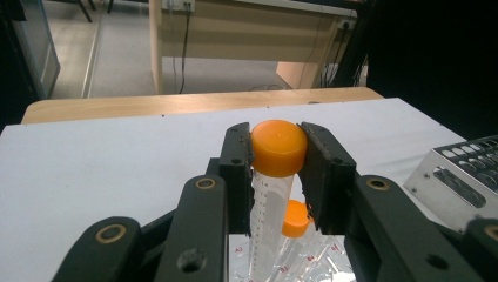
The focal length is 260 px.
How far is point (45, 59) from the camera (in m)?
1.423
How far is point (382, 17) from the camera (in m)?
1.408
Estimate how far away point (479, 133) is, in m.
1.002
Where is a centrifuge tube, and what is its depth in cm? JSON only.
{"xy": [284, 158], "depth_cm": 9.5}
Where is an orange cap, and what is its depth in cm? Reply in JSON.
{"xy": [296, 220], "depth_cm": 14.9}
